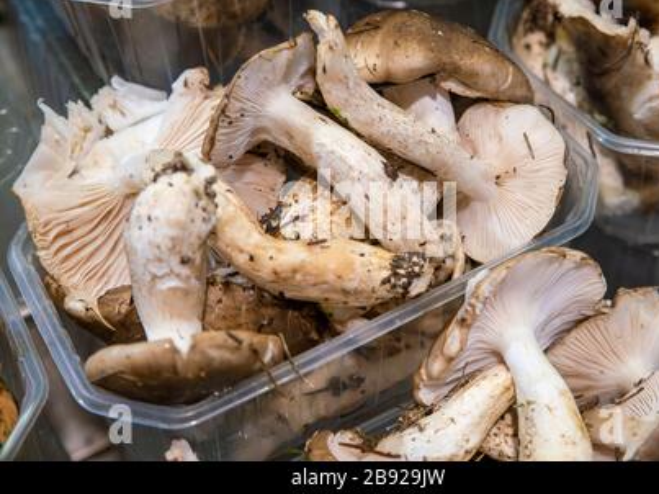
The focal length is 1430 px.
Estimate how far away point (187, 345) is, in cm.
41.8
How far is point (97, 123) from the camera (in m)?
0.49
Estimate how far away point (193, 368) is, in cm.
42.0
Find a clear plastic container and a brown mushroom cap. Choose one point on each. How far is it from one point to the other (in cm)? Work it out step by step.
Clear plastic container: at (288, 383), depth ~ 45.7 cm
Brown mushroom cap: at (180, 368), depth ~ 41.9 cm
Difference in the image plane ~ 3.1 cm
Depth difference = 45.7 - 41.9 = 3.8 cm
Straight-line distance = sqrt(difference in the image plane**2 + depth difference**2) = sqrt(3.1**2 + 3.8**2) = 4.9 cm
